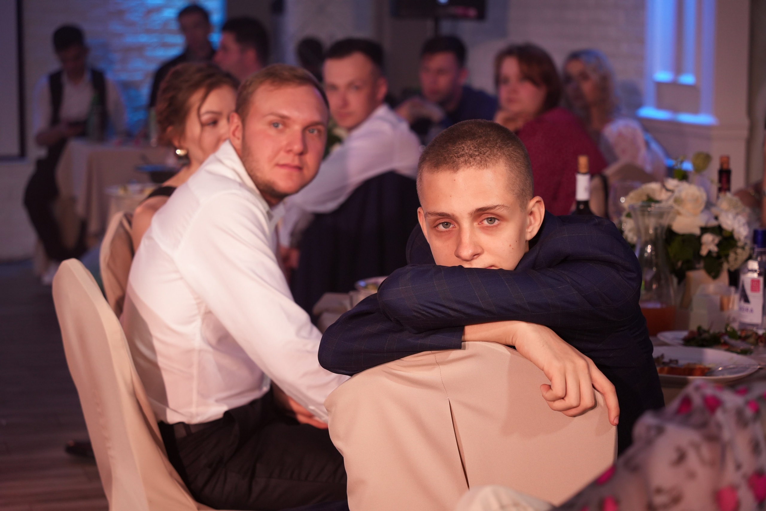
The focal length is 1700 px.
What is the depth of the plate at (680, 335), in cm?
337.2
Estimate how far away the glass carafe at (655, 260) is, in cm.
354.7
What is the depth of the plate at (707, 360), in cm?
310.6
